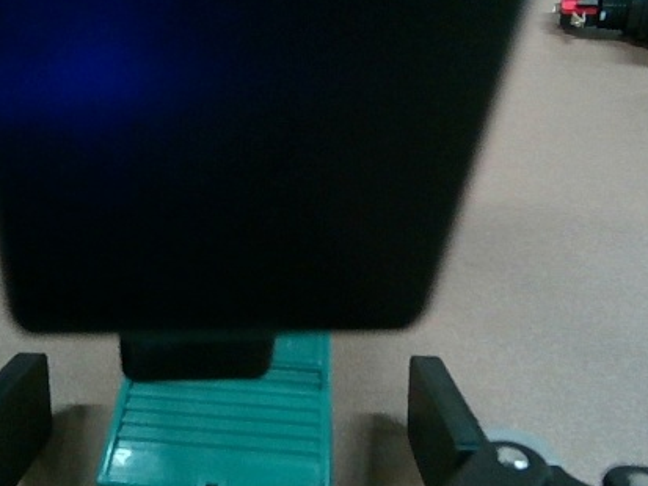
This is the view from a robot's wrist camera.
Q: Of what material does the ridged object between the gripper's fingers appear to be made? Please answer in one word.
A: Plastic
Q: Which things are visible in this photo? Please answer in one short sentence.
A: A large black object, a ridged teal object, black gripper fingers, and a partly visible black and red object are in view on a greyish-beige surface.
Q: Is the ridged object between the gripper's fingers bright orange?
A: No, it is teal green.
